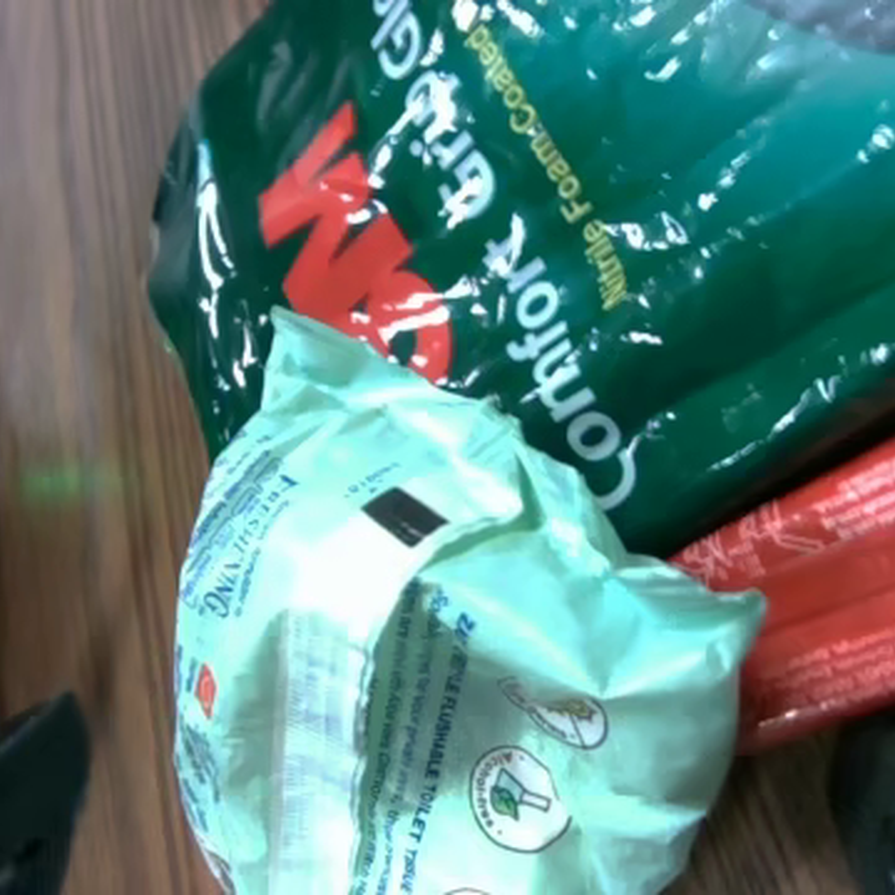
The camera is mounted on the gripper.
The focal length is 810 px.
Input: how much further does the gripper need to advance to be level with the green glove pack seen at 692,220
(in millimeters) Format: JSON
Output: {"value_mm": 27}
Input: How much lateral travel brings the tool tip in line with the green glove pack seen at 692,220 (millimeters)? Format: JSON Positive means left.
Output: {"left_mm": -28}
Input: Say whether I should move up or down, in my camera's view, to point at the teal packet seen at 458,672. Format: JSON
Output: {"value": "up"}
